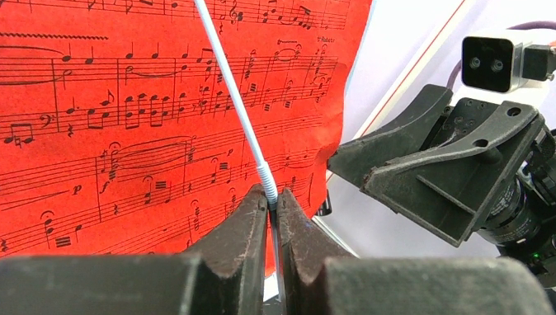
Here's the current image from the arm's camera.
Depth-wise, which is further back, the point at column 513, row 40 or the point at column 36, row 49? Answer in a sentence. Of the point at column 513, row 40 and the point at column 36, row 49, the more distant from the viewpoint is the point at column 513, row 40.
Depth-wise, which is further back, the point at column 417, row 29 or the point at column 2, row 68? Answer in a sentence. Of the point at column 417, row 29 and the point at column 2, row 68, the more distant from the viewpoint is the point at column 417, row 29.
Depth-wise, which is further back, the point at column 396, row 171 or the point at column 536, row 232? Answer in a sentence. Of the point at column 396, row 171 and the point at column 536, row 232, the more distant from the viewpoint is the point at column 536, row 232.
How much is the distance from the point at column 513, row 40 to the point at column 536, row 232? Answer in a sentence. The point at column 536, row 232 lies at a distance from the point at column 513, row 40 of about 6.6 in.
For this image, determine the depth of the point at column 294, row 99. Answer in a sentence. From where the picture was taken, the point at column 294, row 99 is about 7.0 in away.
How long would a straight line from the point at column 294, row 99 to the point at column 417, row 29 be? Answer in a sentence. In the real scene, the point at column 294, row 99 and the point at column 417, row 29 are separated by 24.3 in, point to point.
